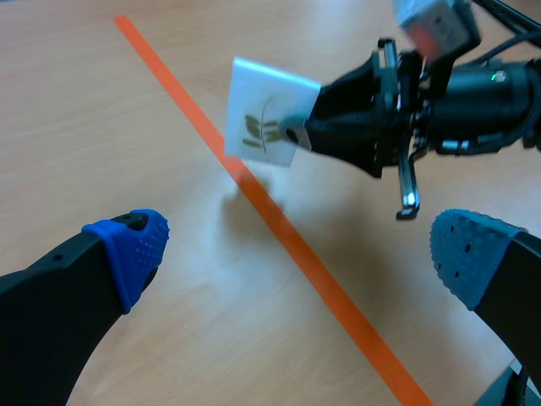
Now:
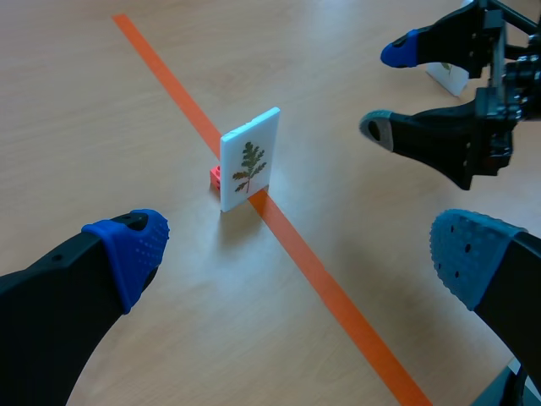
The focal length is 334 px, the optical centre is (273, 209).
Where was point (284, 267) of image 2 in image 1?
[285, 268]
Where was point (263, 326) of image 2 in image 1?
[264, 327]
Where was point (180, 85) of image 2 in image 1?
[181, 86]
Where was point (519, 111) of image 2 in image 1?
moved
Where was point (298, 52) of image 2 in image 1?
[299, 53]
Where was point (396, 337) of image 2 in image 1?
[397, 337]
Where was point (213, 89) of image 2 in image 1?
[214, 90]
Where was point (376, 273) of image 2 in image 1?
[377, 274]
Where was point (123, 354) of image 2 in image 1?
[125, 356]
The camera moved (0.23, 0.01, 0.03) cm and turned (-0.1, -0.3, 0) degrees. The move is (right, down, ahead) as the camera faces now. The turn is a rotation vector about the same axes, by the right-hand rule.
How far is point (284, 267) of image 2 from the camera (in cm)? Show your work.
In image 1: (285, 268)
Lens distortion: small
Corrected for the turn = (285, 268) rotated by (0.1, 0.3, 0) degrees = (287, 267)
Shift in x = 287 − 284 = 3 px, too small to triangulate
Depth ≈ 27.6 cm
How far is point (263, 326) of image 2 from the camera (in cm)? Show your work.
In image 1: (264, 327)
Lens distortion: small
Corrected for the turn = (264, 327) rotated by (0.1, 0.3, 0) degrees = (266, 326)
Shift in x = 266 − 263 = 3 px, too small to triangulate
Depth ≈ 25.1 cm
